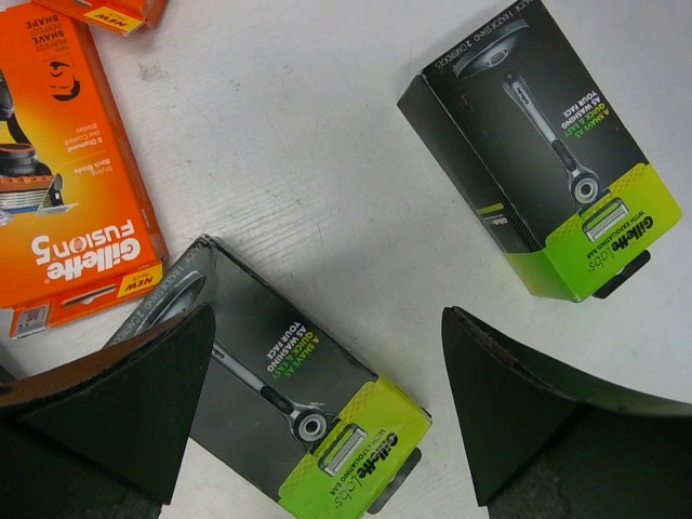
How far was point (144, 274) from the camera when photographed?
10.77 inches

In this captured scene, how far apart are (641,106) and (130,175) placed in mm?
386

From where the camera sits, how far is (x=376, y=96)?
1.020 ft

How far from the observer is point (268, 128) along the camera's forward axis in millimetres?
302

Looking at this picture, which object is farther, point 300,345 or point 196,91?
point 196,91

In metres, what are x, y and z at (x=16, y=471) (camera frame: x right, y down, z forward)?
(-0.047, 0.030, 0.061)

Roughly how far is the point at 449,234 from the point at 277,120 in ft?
0.493

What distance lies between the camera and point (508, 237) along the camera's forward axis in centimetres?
29.3

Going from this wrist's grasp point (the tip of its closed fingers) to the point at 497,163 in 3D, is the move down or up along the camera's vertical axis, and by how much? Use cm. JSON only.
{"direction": "up", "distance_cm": 8.0}

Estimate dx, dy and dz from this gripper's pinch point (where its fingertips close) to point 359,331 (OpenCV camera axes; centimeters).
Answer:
(1.6, 3.2, 16.2)

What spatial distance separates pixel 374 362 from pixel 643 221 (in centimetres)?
20.6

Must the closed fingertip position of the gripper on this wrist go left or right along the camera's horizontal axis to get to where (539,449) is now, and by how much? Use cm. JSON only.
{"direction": "right", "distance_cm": 4.1}

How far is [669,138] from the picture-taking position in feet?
1.111

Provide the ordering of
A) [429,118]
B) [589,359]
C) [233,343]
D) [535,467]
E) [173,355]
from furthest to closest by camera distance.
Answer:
[589,359] → [429,118] → [233,343] → [173,355] → [535,467]

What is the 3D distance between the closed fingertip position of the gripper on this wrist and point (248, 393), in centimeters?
12.6

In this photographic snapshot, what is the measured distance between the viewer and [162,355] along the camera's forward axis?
0.108 metres

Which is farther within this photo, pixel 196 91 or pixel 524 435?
pixel 196 91

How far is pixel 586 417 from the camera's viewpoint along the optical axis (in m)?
0.062

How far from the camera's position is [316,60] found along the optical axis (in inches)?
12.02

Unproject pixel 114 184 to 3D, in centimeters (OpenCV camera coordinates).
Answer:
(-14.5, -5.0, 26.6)

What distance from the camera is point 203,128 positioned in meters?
0.297

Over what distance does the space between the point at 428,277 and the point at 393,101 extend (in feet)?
0.435

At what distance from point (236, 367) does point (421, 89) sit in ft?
0.674

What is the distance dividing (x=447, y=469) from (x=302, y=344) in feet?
0.539

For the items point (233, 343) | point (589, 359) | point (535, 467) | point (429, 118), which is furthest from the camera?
point (589, 359)

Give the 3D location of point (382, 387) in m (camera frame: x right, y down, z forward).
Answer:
(0.023, 0.075, 0.259)

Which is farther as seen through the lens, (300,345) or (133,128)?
(133,128)
